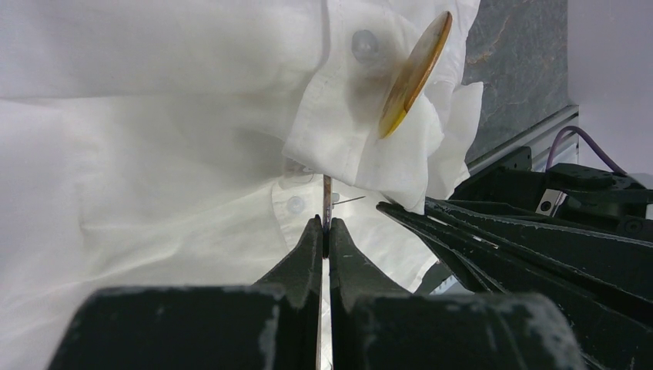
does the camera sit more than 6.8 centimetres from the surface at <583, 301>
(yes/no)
yes
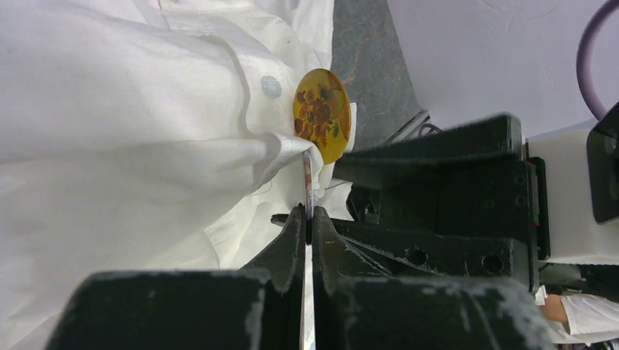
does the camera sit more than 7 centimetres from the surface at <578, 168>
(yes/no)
yes
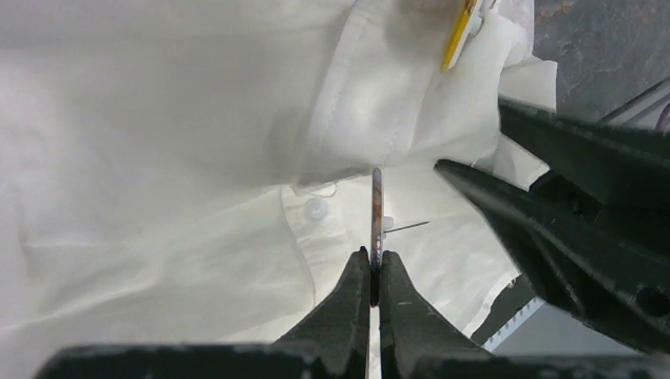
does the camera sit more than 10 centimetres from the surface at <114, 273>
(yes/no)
yes
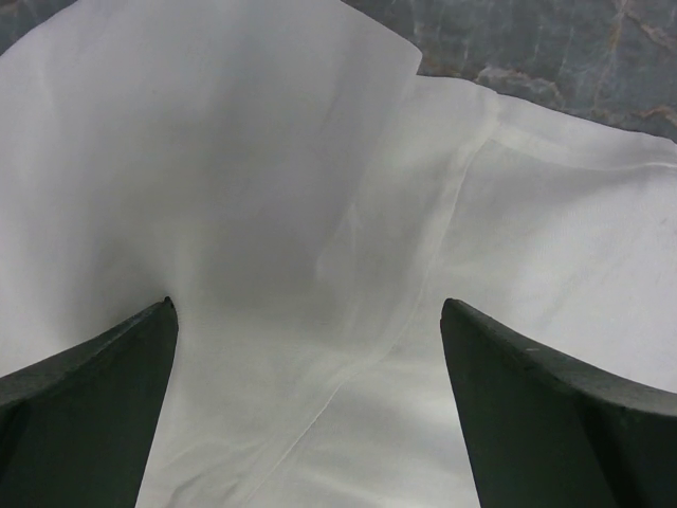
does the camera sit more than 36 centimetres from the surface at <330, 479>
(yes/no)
no
